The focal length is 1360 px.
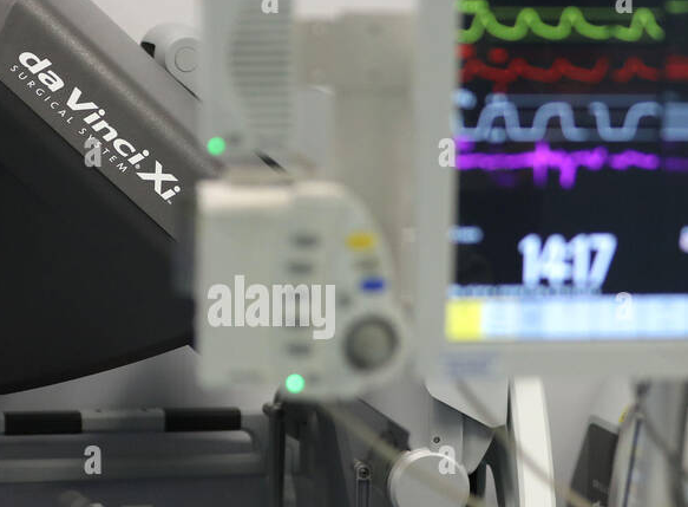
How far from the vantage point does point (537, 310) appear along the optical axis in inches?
37.4

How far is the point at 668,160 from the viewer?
0.99m

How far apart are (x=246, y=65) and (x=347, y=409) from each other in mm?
1397

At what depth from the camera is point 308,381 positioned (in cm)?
93

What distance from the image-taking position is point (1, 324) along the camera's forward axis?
1.94 m

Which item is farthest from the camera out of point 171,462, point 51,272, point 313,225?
point 171,462

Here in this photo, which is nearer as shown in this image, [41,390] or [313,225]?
[313,225]

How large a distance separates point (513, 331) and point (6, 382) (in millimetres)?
1206

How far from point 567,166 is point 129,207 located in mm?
1029

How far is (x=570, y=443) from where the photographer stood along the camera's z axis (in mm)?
2617

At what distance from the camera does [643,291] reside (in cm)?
97

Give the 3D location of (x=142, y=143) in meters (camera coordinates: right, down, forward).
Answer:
(-0.28, -0.15, 1.90)

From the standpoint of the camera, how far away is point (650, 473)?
1.15 meters

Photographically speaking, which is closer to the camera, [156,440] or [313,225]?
[313,225]

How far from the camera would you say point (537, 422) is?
1997mm

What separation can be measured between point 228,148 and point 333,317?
5.4 inches

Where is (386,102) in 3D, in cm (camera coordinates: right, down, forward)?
(3, -11, 100)

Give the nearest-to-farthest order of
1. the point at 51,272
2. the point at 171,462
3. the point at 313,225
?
the point at 313,225, the point at 51,272, the point at 171,462

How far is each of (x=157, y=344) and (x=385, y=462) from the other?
0.42m

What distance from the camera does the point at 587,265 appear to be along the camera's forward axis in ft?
3.17

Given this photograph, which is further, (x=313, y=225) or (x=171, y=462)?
(x=171, y=462)

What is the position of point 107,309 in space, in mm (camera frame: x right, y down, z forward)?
(-338, 79, 1931)

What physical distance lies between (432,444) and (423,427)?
3 cm
